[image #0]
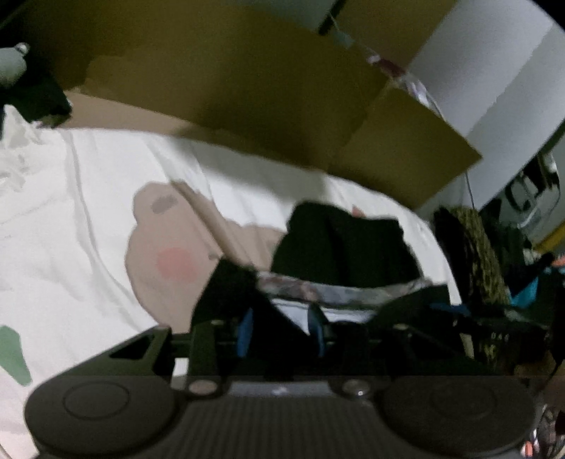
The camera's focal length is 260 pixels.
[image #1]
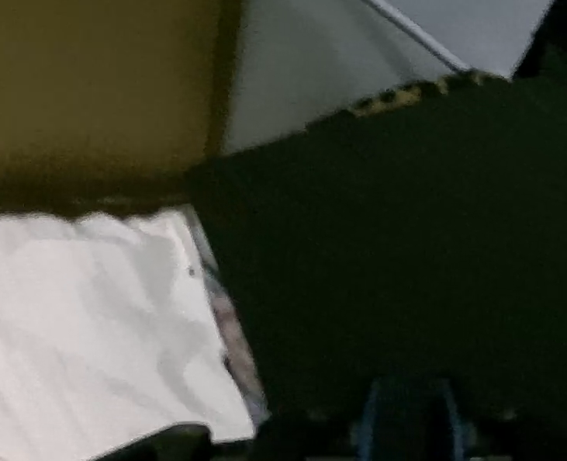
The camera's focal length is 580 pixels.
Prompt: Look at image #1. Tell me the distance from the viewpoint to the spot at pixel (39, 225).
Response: Estimated at 29.5 cm.

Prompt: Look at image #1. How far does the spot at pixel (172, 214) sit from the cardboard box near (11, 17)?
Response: Roughly 13.8 cm in a straight line.

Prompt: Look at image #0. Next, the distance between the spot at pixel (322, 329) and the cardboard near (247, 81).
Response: Around 38.1 cm, point to point.

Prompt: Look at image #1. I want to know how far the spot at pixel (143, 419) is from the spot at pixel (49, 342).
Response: Estimated: 6.3 cm.

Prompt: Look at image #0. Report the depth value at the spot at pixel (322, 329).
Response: It's 10.0 cm away.

